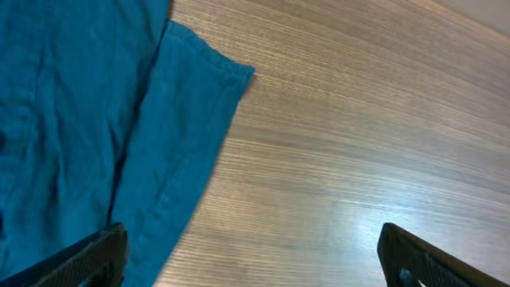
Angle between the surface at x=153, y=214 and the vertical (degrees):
85°
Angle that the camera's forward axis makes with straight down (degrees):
18°
